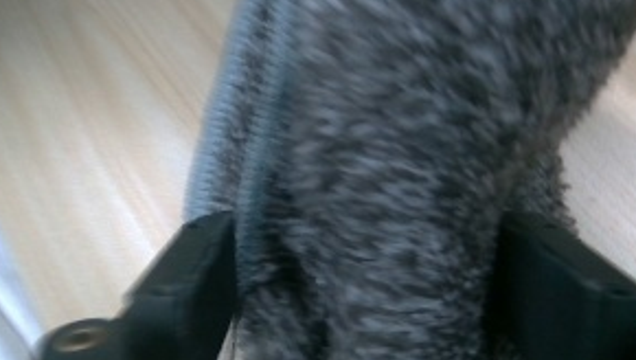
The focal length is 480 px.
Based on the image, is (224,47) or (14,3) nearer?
(224,47)

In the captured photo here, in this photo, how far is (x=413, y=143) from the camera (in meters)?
0.078

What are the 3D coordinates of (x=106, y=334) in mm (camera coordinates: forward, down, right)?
(65, 21, -29)

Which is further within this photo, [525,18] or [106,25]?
[106,25]

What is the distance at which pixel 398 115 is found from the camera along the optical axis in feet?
0.255

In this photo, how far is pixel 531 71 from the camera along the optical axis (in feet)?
0.242

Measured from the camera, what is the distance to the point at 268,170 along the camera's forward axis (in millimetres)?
96

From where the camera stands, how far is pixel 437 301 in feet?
0.266

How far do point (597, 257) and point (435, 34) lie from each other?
4.5cm

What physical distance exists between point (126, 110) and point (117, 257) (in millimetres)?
54

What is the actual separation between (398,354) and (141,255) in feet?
0.324

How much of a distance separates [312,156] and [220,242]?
0.024 m

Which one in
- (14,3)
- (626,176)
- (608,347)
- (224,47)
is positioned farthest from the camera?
(14,3)

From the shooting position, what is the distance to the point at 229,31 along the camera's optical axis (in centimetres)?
17.7

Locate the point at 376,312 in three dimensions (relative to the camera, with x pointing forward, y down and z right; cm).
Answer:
(8.2, 2.3, 1.0)

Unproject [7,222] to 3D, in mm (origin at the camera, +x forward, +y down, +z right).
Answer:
(168, 15, -109)

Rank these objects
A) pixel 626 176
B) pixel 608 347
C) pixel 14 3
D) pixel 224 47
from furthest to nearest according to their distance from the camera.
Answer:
1. pixel 14 3
2. pixel 224 47
3. pixel 626 176
4. pixel 608 347

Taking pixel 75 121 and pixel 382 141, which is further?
pixel 75 121

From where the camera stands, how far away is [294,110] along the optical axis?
0.088 meters

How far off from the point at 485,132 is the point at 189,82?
0.403 feet

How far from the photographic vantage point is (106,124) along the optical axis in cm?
17.4

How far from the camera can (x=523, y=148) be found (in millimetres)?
80

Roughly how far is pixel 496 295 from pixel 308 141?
0.048 metres
